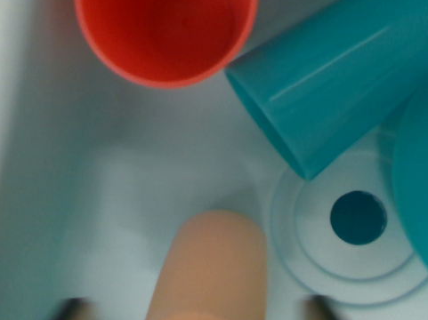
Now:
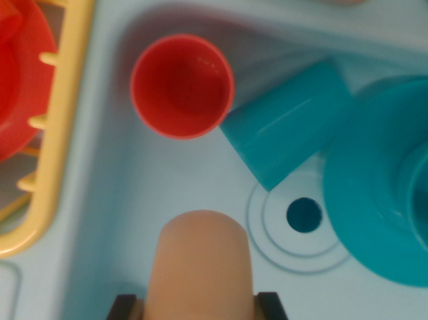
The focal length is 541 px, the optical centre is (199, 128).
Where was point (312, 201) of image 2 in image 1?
[371, 197]
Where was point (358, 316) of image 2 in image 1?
out of view
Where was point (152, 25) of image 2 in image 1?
out of view
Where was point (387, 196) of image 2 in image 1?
out of view
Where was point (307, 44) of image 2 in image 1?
out of view
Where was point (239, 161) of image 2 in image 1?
[260, 135]
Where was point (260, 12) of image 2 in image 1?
out of view
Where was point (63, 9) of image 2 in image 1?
out of view
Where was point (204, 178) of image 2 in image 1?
[206, 160]
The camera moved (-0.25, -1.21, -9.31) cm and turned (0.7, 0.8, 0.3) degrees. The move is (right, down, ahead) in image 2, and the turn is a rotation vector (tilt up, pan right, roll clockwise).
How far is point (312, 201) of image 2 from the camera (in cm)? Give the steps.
In image 1: (371, 197)
Lens distortion: small
With the camera's turn undone = (371, 197) rotated by (-0.7, -0.8, -0.3) degrees = (363, 203)
Parallax in x = 363 - 312 = 51 px
Pixels from centre = 363 - 199 = 164 px
Depth = (focal length · move right - pixels from centre · move ahead) / parallax = (541 · (-0.25) - 164 · (-9.31)) / 51 = (-135.25 - (-1526.84)) / 51 = 1391.59 / 51 = 27.3 cm
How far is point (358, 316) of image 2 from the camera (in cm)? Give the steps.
In image 1: out of view, so can't triangulate
Depth ≈ 27.7 cm
